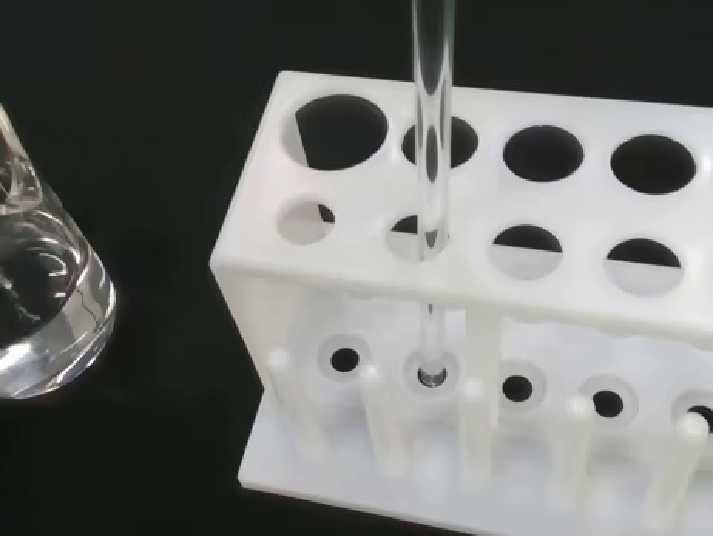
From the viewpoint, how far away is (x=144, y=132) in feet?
1.308

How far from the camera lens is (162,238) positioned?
0.367 m

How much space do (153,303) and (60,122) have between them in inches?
4.23

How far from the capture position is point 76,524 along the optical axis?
309 mm

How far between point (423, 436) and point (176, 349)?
9.6 centimetres

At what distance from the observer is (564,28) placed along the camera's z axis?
1.323 ft

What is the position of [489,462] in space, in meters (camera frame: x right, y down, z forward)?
(0.039, 0.056, 0.275)

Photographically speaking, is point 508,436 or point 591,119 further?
point 508,436

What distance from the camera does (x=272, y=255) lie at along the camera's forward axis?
24.8cm

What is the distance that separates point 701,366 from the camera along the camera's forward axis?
308mm

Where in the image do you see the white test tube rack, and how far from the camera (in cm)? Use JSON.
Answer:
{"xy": [574, 200], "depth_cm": 24.7}

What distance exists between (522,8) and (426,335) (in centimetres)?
18.6

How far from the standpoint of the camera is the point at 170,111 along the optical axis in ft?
1.322

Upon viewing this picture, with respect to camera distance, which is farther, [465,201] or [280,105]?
[280,105]

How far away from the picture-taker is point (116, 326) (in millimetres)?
348

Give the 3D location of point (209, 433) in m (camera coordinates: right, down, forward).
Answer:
(-0.050, 0.056, 0.321)

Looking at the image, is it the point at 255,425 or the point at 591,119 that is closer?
the point at 591,119

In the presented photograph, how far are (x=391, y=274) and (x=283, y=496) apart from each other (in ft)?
0.338

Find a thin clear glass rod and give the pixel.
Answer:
(432, 68)
